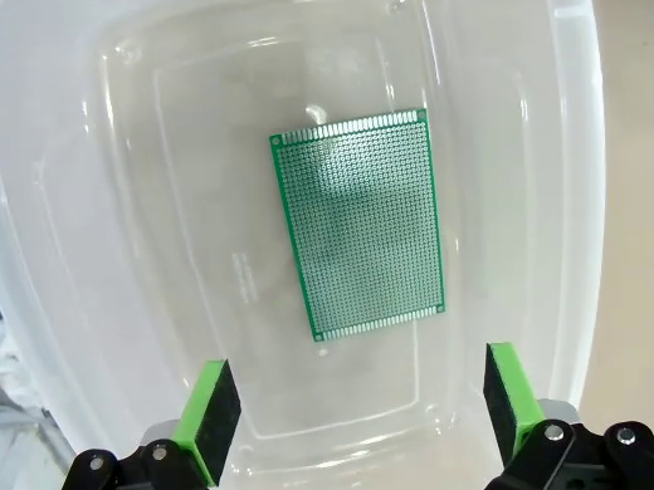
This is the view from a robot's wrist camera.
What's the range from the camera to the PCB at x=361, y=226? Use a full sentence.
The PCB at x=361, y=226 lies at roughly 241 millimetres from the camera.

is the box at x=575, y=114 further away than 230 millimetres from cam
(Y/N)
N

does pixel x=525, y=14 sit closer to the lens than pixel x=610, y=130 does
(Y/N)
Y

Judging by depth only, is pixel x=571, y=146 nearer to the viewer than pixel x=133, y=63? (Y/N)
Y

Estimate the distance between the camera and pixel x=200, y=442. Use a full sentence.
The photo places pixel x=200, y=442 at a depth of 105 millimetres.

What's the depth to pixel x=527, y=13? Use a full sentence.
Seen from the camera, pixel x=527, y=13 lies at a depth of 140 millimetres.

